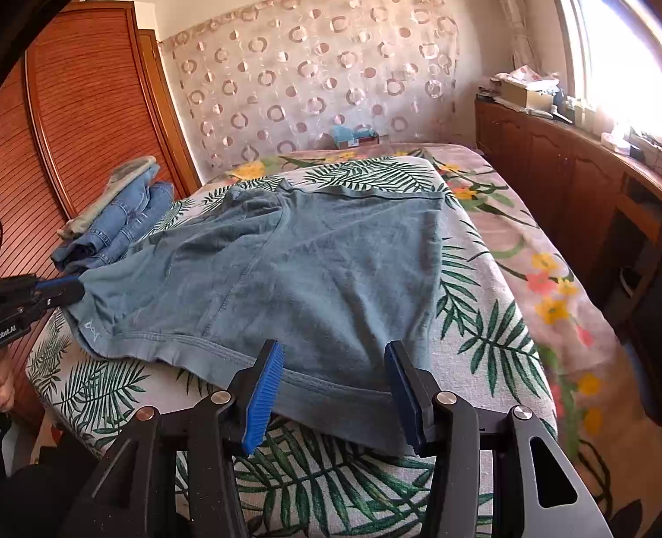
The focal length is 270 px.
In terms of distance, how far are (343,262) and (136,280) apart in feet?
0.847

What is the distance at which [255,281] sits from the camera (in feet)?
0.720

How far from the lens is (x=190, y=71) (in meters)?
1.541

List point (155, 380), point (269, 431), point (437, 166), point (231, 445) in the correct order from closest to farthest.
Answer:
point (231, 445) → point (269, 431) → point (155, 380) → point (437, 166)

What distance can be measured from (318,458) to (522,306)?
1.724 feet

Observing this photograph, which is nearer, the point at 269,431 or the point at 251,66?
the point at 269,431

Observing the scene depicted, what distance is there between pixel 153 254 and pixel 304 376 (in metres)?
0.292

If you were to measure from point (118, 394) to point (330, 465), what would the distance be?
0.190m

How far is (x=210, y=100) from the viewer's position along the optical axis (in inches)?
68.14

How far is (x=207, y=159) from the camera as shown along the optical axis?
2.095 metres

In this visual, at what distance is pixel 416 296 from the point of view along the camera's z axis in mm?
178

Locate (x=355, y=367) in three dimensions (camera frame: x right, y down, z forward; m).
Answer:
(0.014, 0.056, 0.144)

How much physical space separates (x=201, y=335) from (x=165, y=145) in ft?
4.717

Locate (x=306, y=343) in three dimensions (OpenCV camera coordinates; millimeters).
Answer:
(-15, 47, 164)

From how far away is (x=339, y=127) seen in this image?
6.158ft

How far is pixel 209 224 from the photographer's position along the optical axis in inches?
13.02

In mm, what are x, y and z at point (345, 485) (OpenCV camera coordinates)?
(7, 105, 99)

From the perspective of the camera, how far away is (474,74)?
1422 millimetres

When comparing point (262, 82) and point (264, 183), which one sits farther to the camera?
point (262, 82)

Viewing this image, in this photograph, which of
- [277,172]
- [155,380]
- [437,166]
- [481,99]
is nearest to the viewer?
[155,380]

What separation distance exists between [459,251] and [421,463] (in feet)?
0.557

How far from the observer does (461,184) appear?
889 mm

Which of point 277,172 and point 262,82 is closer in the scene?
point 277,172
